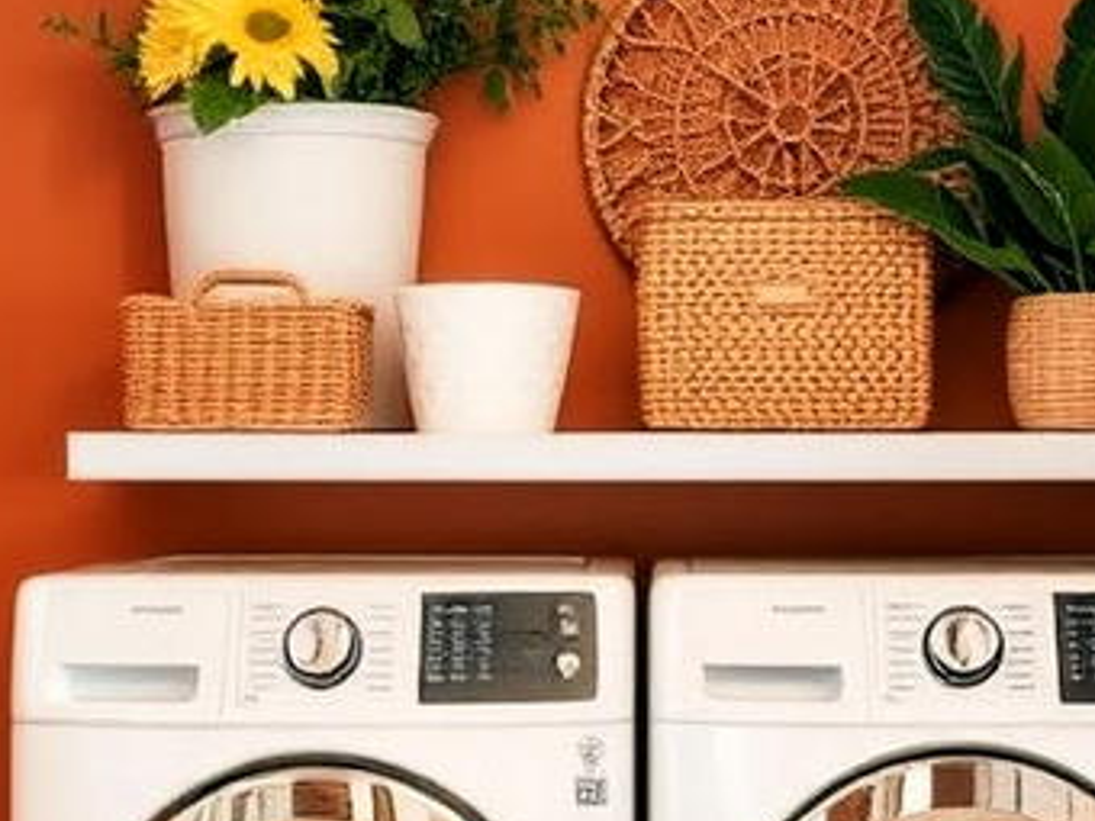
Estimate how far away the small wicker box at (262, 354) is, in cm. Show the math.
Edge pixels: (120, 354), (374, 354)
True span ~ 28.2 cm
Apparent span = 374 - 120 = 254 px
Focal length ~ 2870 px
Distance = focal length * true span / apparent span = 2870 * 28.2 / 254 = 318.6 cm
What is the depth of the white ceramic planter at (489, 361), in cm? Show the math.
Edge pixels: (402, 360), (571, 360)
True span ~ 18.8 cm
Apparent span = 571 - 402 = 169 px
Distance = focal length * true span / apparent span = 2870 * 18.8 / 169 = 319.3 cm
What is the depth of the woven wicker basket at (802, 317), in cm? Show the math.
Edge pixels: (635, 311), (933, 311)
True span ~ 33.5 cm
Apparent span = 933 - 635 = 298 px
Distance = focal length * true span / apparent span = 2870 * 33.5 / 298 = 322.6 cm
